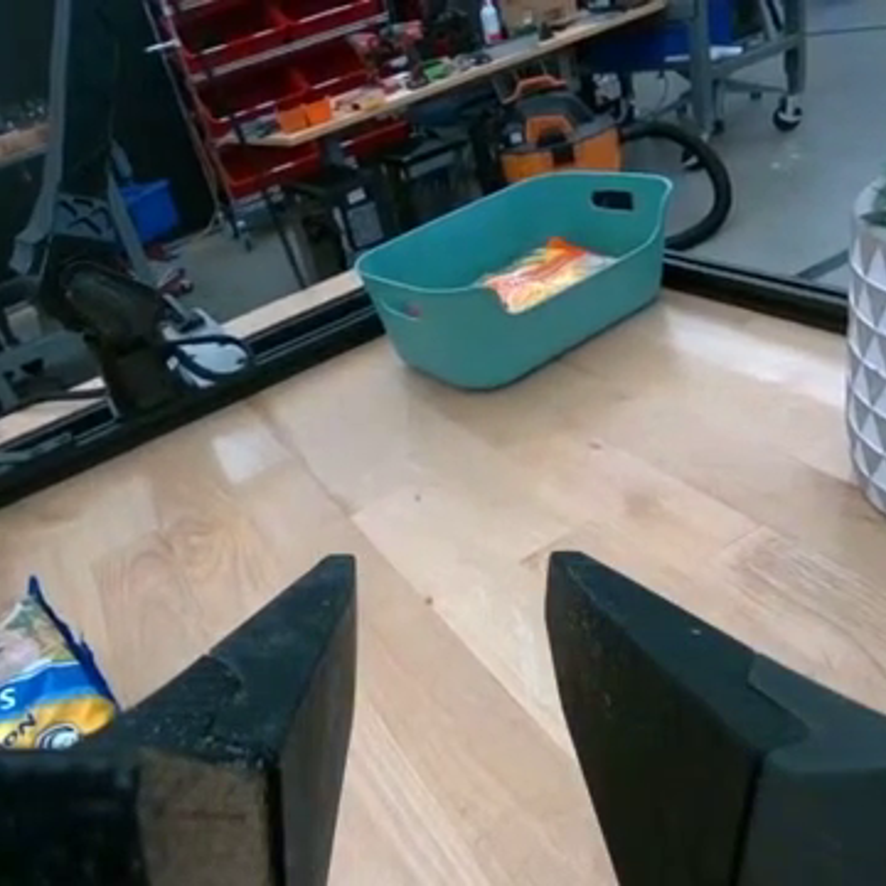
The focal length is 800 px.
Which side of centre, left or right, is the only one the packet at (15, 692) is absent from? Right
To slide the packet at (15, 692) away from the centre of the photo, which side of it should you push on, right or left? Right
